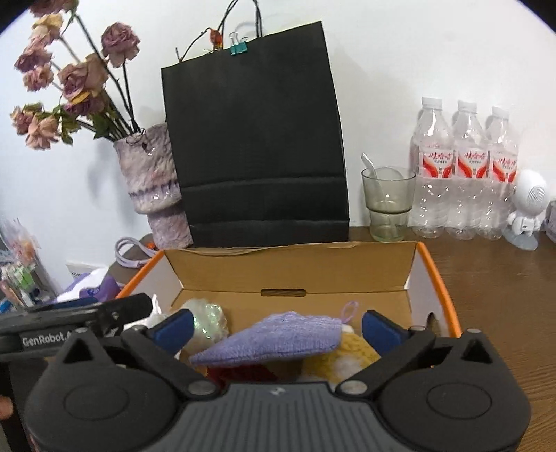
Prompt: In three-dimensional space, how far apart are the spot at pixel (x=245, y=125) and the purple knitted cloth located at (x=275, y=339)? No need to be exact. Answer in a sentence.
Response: The distance of the spot at pixel (x=245, y=125) from the purple knitted cloth located at (x=275, y=339) is about 0.28 m.

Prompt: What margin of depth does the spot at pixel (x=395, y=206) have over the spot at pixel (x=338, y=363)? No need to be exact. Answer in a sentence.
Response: The spot at pixel (x=395, y=206) is farther from the camera than the spot at pixel (x=338, y=363) by 0.19 m.

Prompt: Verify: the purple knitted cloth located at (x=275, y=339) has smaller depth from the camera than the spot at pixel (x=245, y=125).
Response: Yes.

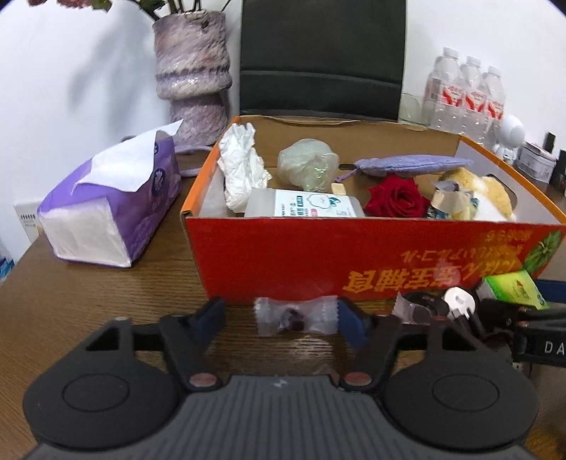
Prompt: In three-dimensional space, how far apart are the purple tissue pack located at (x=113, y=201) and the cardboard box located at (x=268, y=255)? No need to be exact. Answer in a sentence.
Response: The distance of the purple tissue pack located at (x=113, y=201) from the cardboard box located at (x=268, y=255) is about 0.12 m.

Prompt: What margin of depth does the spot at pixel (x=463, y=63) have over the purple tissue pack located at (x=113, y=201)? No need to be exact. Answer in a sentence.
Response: The spot at pixel (x=463, y=63) is farther from the camera than the purple tissue pack located at (x=113, y=201) by 0.21 m.

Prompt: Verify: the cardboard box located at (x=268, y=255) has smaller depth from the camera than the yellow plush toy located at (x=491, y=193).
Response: Yes.

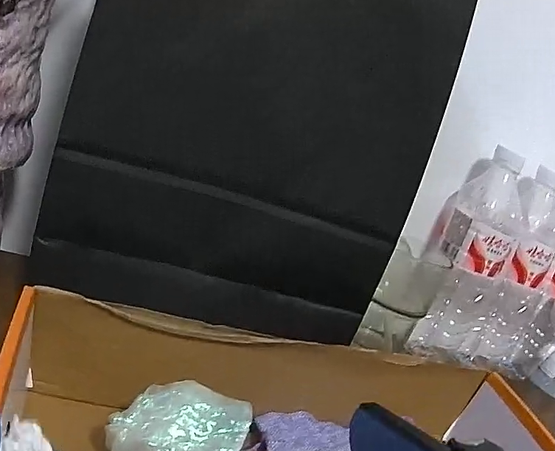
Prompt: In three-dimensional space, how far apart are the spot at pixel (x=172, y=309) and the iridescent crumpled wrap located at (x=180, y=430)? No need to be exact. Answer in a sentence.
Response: The distance of the spot at pixel (x=172, y=309) from the iridescent crumpled wrap located at (x=180, y=430) is about 0.15 m.

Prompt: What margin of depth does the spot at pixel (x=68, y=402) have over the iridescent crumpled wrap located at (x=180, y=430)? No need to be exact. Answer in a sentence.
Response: The spot at pixel (x=68, y=402) is farther from the camera than the iridescent crumpled wrap located at (x=180, y=430) by 0.05 m.

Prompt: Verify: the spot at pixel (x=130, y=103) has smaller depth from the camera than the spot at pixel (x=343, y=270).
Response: Yes.

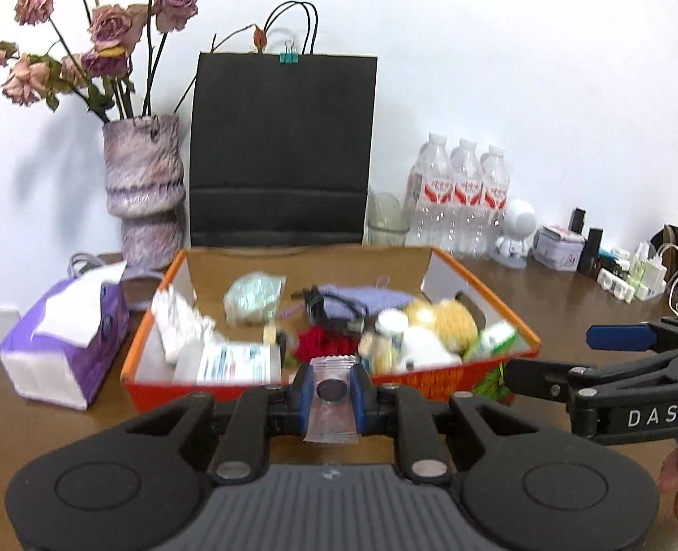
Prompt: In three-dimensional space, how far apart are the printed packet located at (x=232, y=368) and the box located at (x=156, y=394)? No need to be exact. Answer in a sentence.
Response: The distance of the printed packet located at (x=232, y=368) from the box located at (x=156, y=394) is about 0.07 m.

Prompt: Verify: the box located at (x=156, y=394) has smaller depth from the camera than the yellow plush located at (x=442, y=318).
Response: Yes.

